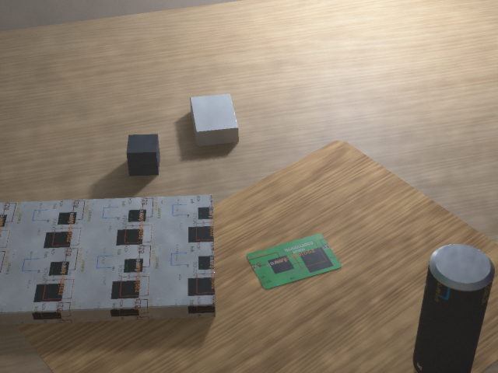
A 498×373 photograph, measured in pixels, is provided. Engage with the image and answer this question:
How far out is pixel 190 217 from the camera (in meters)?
0.952

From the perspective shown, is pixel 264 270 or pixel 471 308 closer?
pixel 471 308

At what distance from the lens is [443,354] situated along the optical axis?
0.770m

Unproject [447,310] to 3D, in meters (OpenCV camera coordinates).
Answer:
(0.163, 0.102, 0.736)

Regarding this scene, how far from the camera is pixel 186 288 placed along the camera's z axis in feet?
2.866

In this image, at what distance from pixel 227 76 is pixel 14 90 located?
0.915 ft

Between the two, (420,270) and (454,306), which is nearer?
(454,306)

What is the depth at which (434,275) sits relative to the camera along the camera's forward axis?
72.8 cm

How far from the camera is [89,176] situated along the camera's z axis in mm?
1032

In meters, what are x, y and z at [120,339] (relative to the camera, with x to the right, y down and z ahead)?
(-0.122, 0.145, 0.848)

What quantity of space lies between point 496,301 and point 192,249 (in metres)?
0.306

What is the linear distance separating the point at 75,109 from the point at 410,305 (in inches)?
19.88

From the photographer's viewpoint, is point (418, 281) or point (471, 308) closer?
point (471, 308)

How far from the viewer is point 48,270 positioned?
894 millimetres

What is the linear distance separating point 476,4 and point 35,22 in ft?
2.121

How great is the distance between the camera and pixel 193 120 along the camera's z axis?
1.092m

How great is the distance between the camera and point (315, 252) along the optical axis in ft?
3.062
